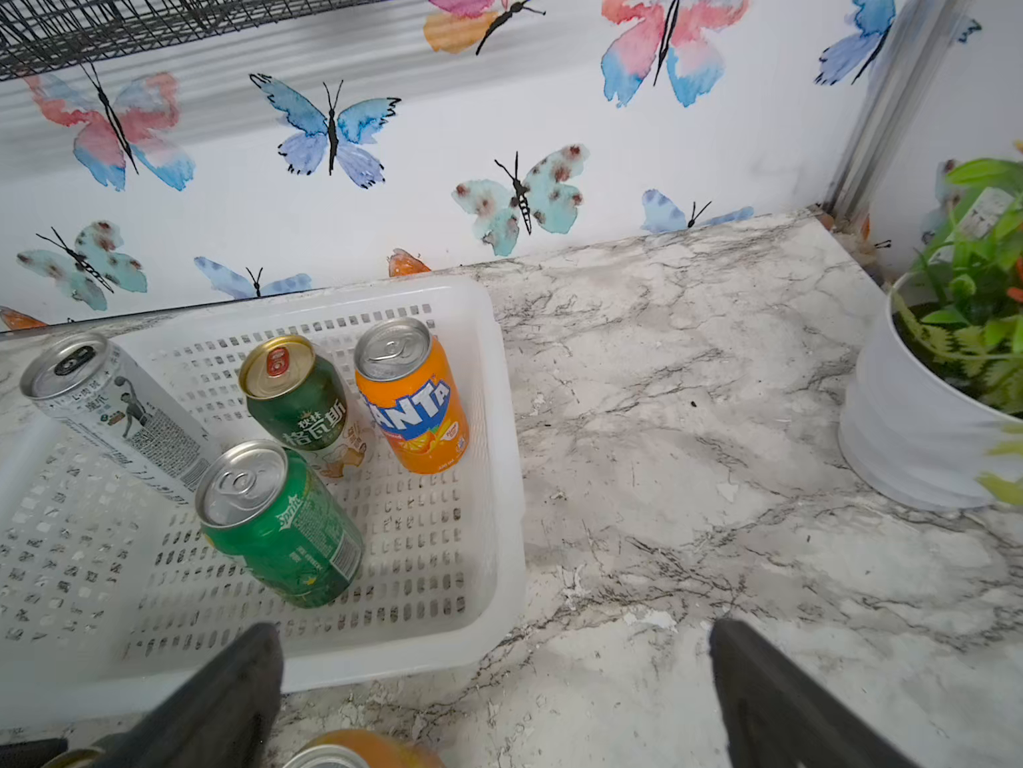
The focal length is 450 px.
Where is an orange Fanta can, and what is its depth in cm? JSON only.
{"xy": [404, 378], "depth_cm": 28.3}
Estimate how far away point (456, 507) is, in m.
0.350
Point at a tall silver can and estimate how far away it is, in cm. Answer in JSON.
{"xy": [84, 381], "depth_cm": 27.7}
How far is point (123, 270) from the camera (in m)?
0.555
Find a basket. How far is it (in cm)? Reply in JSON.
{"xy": [89, 597], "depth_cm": 31.1}
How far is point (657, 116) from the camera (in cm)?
45.1
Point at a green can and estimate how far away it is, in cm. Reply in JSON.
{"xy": [271, 517], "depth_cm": 24.3}
